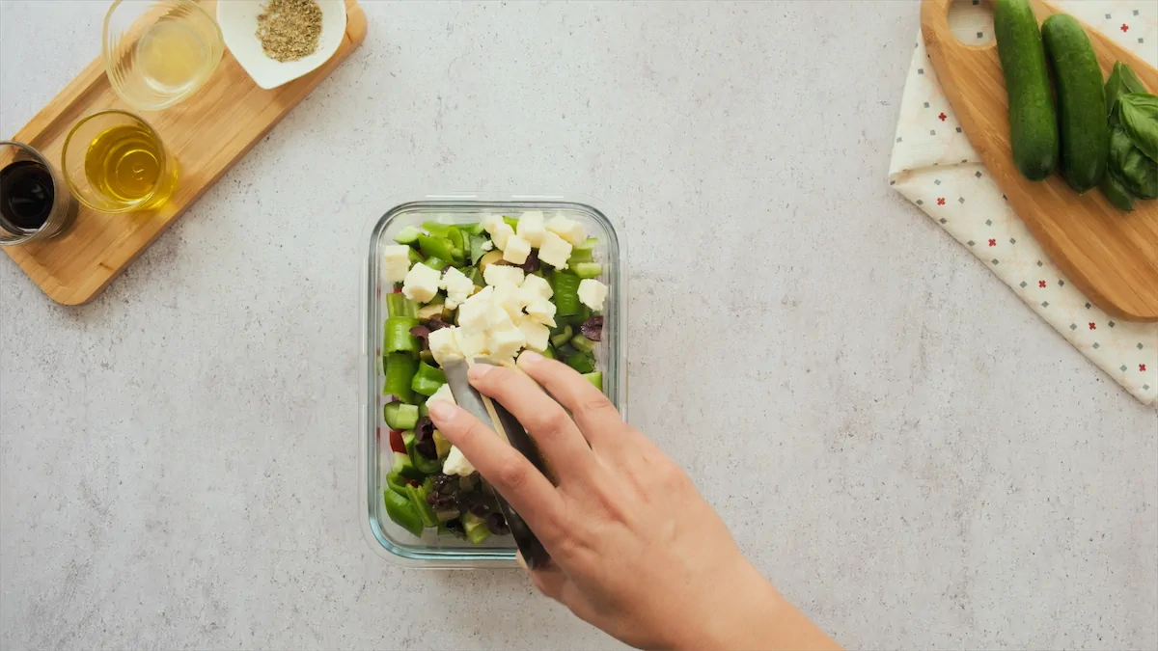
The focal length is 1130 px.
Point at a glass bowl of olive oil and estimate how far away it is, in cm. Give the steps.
Pixel: (117, 163)
Endpoints: (65, 139), (175, 188)
Apparent size = √((175 − 65)² + (188 − 139)²) = 120 px
Physical size ≈ 7.0 cm
Depth = focal length × physical size ÷ apparent size = 1130 × 7.0 ÷ 120 = 65.9 cm
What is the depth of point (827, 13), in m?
0.687
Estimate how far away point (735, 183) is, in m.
0.681
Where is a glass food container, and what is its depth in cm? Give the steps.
Pixel: (375, 378)
Endpoints: (382, 555), (542, 197)
Apparent size = √((542 − 382)² + (555 − 197)²) = 392 px
Physical size ≈ 21.7 cm
Depth = focal length × physical size ÷ apparent size = 1130 × 21.7 ÷ 392 = 62.6 cm
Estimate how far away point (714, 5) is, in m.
0.687
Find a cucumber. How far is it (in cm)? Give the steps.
Pixel: (1078, 99)
Endpoints: (1064, 14), (1089, 188)
Apparent size = √((1089 − 1064)² + (188 − 14)²) = 176 px
Physical size ≈ 9.9 cm
Depth = focal length × physical size ÷ apparent size = 1130 × 9.9 ÷ 176 = 63.6 cm
